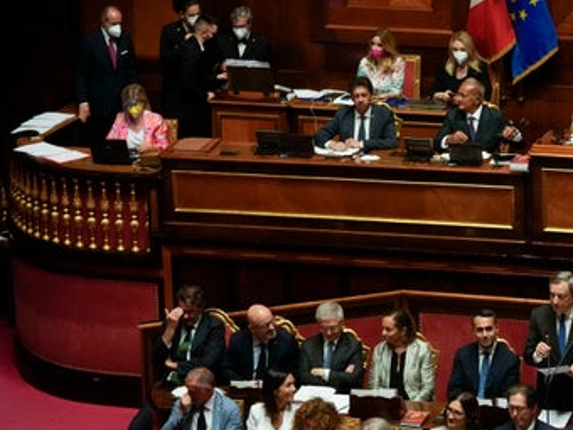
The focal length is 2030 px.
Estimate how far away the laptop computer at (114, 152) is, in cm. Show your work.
Edge pixels: (91, 153), (131, 153)
True size ≈ 23.7 cm
Apparent size = 131 − 91 = 40 px
Depth = focal length × true size / apparent size = 2030 × 23.7 / 40 = 1202.8 cm
